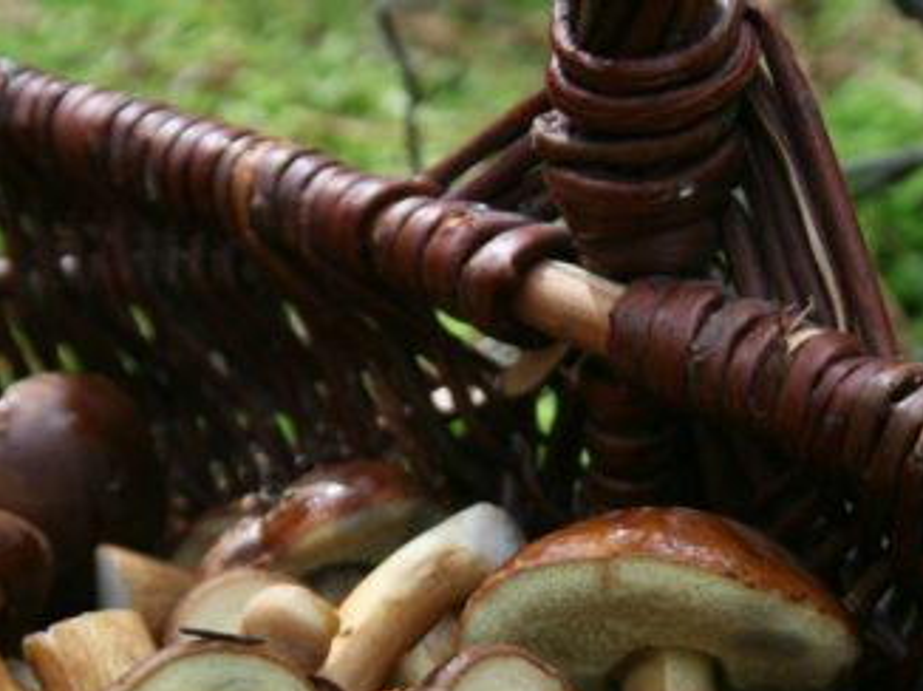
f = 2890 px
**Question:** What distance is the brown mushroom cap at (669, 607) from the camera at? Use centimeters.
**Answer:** 53.7

